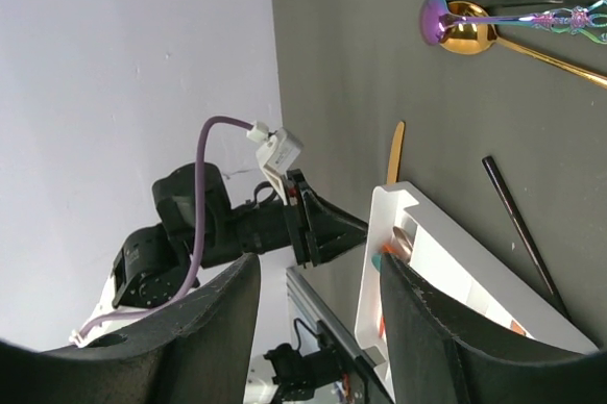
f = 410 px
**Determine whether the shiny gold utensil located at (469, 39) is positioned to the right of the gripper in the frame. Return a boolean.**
true

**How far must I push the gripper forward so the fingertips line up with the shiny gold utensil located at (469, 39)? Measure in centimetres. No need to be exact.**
23 centimetres

